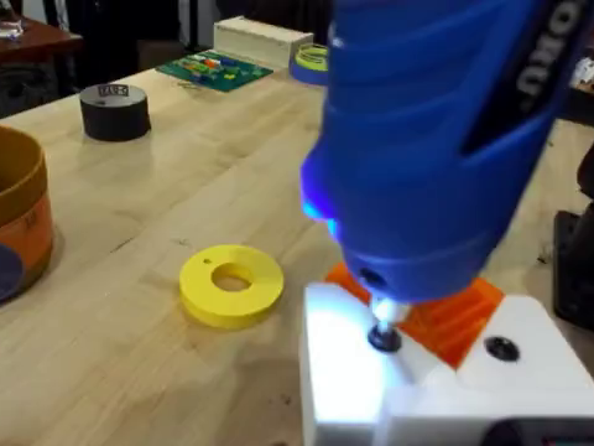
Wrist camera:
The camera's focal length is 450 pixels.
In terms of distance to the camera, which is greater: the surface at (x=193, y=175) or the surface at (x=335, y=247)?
The surface at (x=193, y=175).
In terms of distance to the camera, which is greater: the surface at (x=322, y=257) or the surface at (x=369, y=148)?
The surface at (x=322, y=257).
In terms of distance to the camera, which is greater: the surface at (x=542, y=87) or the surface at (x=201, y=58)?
The surface at (x=201, y=58).
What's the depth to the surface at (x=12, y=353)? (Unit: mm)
317mm.
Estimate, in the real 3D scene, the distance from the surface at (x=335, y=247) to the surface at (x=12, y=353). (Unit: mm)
294mm.
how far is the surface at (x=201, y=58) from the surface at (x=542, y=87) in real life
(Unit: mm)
898mm.
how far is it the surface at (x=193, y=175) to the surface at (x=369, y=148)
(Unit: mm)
467mm.
